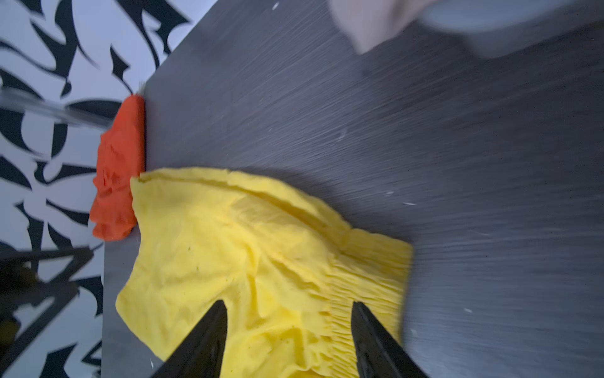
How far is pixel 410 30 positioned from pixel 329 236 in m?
0.187

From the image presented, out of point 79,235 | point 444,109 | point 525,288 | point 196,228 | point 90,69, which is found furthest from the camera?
point 79,235

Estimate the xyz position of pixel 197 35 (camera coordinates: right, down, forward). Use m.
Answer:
(-0.178, -0.283, 0.412)

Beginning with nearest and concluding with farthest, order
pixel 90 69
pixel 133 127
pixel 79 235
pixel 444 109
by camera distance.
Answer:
pixel 444 109, pixel 133 127, pixel 90 69, pixel 79 235

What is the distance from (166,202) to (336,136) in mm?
335

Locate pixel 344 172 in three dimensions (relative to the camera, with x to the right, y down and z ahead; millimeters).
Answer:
(57, -17, 215)

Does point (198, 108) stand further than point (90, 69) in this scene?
No

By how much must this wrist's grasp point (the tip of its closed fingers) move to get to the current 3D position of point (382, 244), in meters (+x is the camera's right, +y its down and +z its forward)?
(0.076, -0.010, 0.076)

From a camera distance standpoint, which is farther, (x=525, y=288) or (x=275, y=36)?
(x=275, y=36)

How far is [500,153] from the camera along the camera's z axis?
0.489 ft

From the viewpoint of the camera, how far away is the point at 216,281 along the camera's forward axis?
0.994 feet

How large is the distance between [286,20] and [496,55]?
231 millimetres

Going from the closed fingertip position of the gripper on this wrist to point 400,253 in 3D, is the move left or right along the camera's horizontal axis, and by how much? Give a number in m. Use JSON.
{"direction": "right", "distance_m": 0.088}

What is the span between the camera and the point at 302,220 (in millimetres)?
208

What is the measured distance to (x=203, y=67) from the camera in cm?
39.1

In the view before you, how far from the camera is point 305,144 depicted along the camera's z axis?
0.245m

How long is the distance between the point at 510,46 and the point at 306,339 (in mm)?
270

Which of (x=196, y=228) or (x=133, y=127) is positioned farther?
(x=133, y=127)

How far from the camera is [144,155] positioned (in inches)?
19.96

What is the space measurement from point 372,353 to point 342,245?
112 mm

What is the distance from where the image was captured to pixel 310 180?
0.239 metres

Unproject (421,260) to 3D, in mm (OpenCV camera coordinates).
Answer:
(108, 52, 171)

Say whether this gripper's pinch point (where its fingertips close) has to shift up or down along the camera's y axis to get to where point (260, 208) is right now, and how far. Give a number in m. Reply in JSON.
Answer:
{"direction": "up", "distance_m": 0.032}

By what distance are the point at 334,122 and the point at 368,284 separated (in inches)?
5.97

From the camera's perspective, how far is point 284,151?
0.864ft

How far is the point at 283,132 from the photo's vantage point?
0.874 ft

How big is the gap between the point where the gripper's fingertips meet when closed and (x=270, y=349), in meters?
0.167
